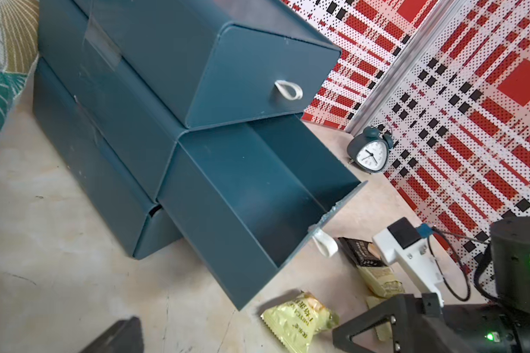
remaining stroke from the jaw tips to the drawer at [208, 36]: 0.118 metres
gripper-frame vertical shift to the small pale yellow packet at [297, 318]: 0.176 metres down
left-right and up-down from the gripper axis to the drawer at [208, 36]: 0.038 metres left and 0.076 metres up
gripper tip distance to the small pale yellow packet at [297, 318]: 0.226 metres
